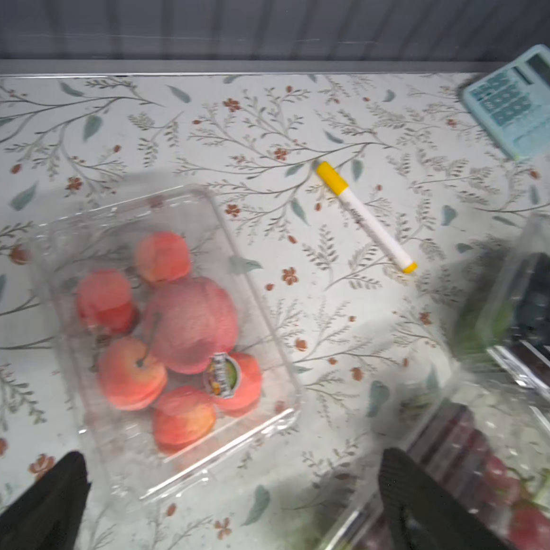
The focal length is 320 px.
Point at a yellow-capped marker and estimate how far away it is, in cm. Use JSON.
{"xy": [327, 172], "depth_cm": 33.6}
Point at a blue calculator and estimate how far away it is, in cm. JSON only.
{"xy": [530, 101], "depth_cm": 43.6}
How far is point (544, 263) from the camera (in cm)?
29.4
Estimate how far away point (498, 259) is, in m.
0.362
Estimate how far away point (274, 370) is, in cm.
26.8
